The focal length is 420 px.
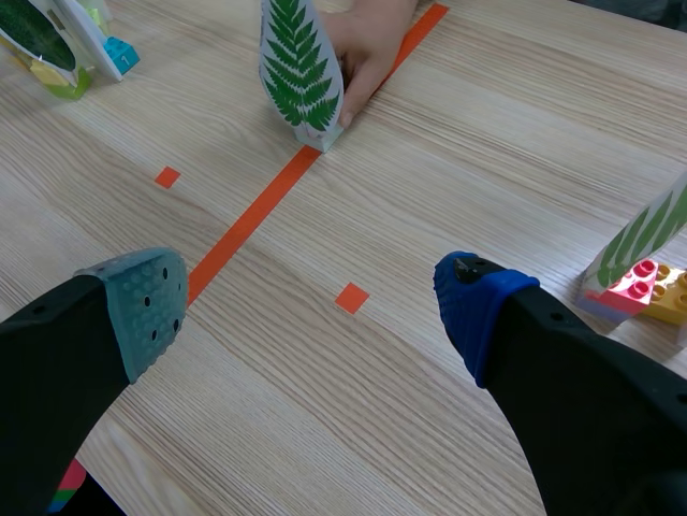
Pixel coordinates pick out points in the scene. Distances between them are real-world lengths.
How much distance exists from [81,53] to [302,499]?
0.500m

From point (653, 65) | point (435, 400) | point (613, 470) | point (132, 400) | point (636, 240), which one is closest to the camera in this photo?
point (613, 470)

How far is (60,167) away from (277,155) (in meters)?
0.229

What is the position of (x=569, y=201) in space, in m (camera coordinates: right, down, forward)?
(0.178, -0.044, 0.338)

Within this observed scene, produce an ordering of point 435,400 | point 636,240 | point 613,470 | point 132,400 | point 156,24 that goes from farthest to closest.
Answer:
point 156,24
point 132,400
point 435,400
point 636,240
point 613,470

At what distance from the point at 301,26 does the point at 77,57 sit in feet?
1.032

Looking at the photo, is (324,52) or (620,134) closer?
(324,52)

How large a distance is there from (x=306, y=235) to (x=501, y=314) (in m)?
0.266

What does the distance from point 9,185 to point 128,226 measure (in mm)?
156

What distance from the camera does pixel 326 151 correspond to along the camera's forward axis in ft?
1.275

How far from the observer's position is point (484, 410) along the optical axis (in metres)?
0.279

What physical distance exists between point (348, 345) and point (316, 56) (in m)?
0.212

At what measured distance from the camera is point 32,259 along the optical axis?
1.237ft

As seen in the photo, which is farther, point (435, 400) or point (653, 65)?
point (653, 65)

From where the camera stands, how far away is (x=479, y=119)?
38.5cm

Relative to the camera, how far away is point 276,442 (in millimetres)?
286

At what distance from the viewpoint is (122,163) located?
0.414 m

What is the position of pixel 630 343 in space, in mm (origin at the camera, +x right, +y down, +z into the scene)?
(193, 60, 286)

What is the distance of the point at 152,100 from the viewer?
0.449 metres

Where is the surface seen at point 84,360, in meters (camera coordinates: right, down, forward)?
(-0.056, 0.022, 0.087)

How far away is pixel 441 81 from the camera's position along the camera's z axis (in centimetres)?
41.1

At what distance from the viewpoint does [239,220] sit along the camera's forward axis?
0.367 meters

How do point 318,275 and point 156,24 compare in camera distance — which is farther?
point 156,24
